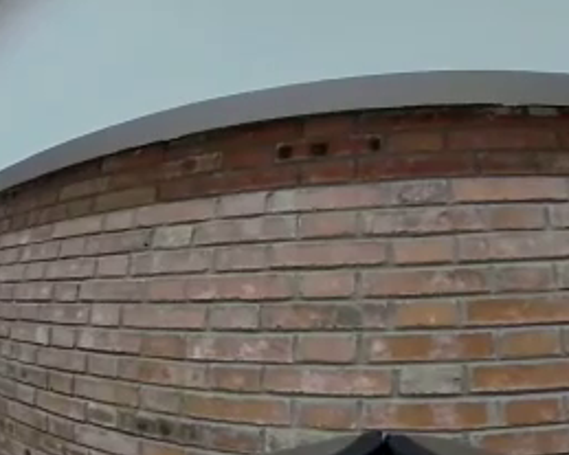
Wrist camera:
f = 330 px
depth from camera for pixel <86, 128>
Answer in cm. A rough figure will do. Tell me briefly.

From the lens, pixel <86, 128> is about 81 cm away.

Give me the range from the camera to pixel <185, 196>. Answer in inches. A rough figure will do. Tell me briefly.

In camera coordinates, pixel <185, 196> has a depth of 32 in.

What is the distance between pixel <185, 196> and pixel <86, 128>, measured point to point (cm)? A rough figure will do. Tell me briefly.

The actual distance between pixel <185, 196> and pixel <86, 128> is close to 32 cm.

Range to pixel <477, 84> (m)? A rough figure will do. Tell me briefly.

Pixel <477, 84> appears at a camera distance of 0.52 m.

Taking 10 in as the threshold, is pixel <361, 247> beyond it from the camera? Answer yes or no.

Yes

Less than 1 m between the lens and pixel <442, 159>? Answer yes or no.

Yes

